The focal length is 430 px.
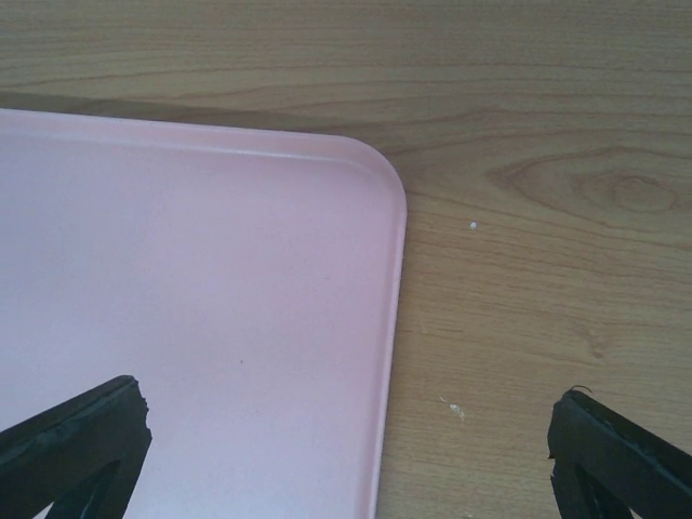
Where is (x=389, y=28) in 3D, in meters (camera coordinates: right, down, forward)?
(0.022, -0.115, 0.211)

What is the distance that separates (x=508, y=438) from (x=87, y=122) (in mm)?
249

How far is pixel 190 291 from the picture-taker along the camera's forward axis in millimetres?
204

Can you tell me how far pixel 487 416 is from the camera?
0.191 metres

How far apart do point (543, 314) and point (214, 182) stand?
168 millimetres

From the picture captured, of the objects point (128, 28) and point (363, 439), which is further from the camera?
point (128, 28)

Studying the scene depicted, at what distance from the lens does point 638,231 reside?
0.193m

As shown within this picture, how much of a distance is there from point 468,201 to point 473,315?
53 mm

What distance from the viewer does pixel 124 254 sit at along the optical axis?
0.208 metres

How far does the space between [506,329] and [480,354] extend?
0.017 meters

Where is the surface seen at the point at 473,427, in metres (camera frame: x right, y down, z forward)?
(0.057, 0.077, 0.191)

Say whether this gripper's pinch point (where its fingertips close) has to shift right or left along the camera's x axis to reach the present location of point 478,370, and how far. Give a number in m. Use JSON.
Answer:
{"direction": "right", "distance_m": 0.059}

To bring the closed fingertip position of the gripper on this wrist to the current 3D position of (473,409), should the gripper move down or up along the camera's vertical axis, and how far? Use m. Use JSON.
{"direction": "down", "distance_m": 0.035}

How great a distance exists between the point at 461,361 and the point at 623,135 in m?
0.131

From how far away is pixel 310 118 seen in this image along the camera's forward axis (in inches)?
8.24

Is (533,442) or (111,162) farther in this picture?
(111,162)

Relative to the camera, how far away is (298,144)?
0.200m

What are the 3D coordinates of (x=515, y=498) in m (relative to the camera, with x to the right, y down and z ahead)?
(0.075, 0.107, 0.187)

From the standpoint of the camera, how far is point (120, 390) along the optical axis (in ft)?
0.268

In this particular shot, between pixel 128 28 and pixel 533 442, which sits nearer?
pixel 533 442

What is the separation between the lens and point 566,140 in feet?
0.654

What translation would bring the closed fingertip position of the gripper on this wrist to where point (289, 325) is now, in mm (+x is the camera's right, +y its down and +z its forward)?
(-28, -2, 104)

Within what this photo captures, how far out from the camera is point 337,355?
0.196 metres

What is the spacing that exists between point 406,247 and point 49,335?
0.180 metres

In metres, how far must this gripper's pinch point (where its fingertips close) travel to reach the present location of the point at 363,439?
0.108
